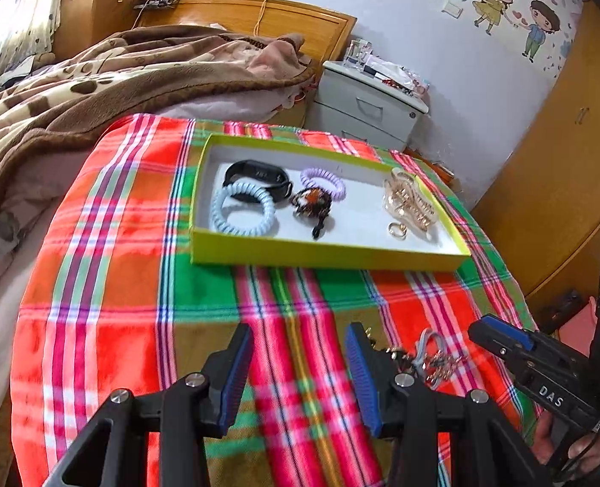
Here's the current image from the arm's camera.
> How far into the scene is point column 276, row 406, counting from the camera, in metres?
approximately 0.129m
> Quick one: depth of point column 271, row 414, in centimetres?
approximately 12.5cm
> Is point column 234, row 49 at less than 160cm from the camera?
yes
